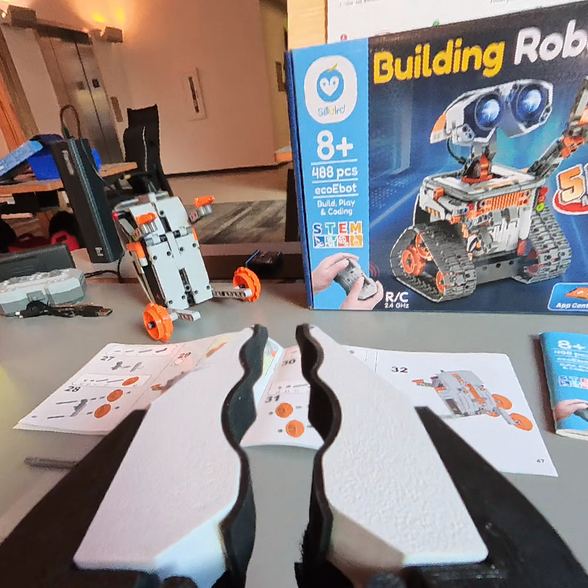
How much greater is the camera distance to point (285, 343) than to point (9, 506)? 153 millimeters
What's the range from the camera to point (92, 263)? 692 millimeters
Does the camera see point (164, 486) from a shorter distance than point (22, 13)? Yes
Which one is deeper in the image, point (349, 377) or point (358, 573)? Point (349, 377)
